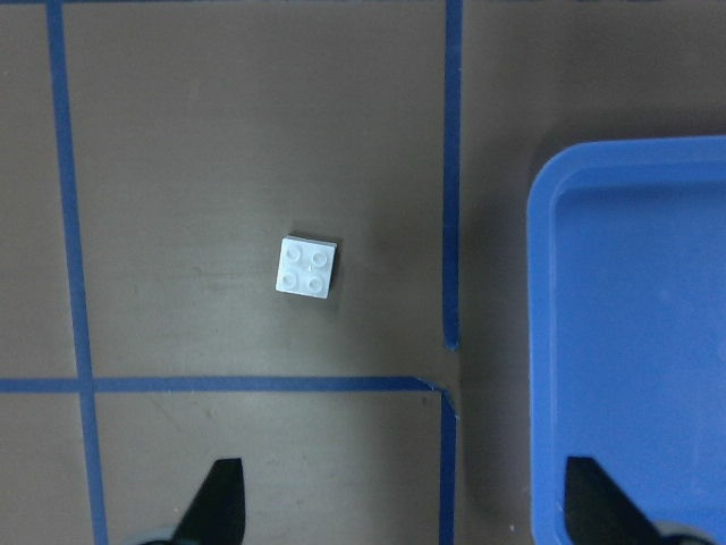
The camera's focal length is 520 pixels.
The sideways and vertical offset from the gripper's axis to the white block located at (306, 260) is 49 millimetres to the left and 49 millimetres up.
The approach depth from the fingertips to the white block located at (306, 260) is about 168 millimetres.
